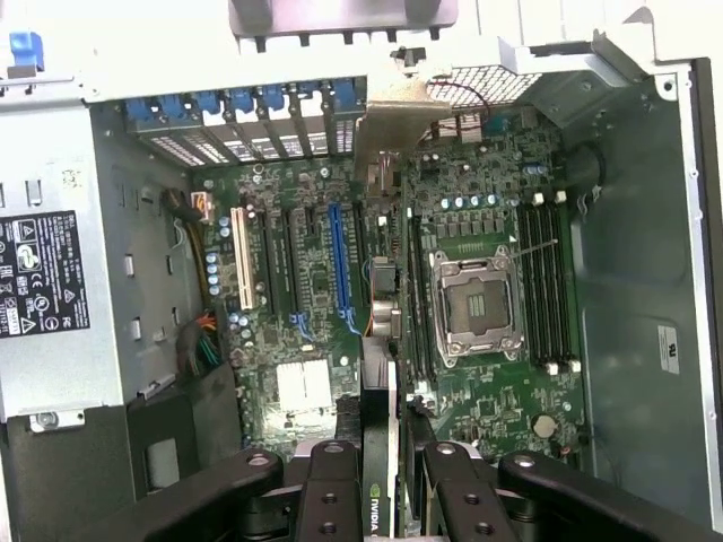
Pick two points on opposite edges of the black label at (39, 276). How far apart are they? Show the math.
Actual size ≈ 6.4 cm
Endpoints: (33, 215), (45, 334)
Size in pixels = sqrt((45 - 33)^2 + (334 - 215)^2) = 120 px
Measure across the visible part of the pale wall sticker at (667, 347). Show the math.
Actual size ≈ 3.0 cm
Endpoints: (666, 327), (670, 373)
Size in pixels = sqrt((670 - 666)^2 + (373 - 327)^2) = 46 px
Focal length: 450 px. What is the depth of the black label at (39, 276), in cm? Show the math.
Depth = focal length * actual size / size in pixels = 450 * 6.4 / 120 = 24.0 cm
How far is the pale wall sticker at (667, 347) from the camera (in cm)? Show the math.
Depth = focal length * actual size / size in pixels = 450 * 3.0 / 46 = 29.3 cm
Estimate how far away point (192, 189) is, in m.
0.384
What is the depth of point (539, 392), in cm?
39.7
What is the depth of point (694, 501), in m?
0.268
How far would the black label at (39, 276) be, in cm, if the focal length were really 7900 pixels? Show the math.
Depth = focal length * actual size / size in pixels = 7900 * 6.4 / 120 = 421.3 cm
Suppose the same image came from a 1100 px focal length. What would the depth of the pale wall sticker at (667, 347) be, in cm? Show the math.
Depth = focal length * actual size / size in pixels = 1100 * 3.0 / 46 = 71.7 cm
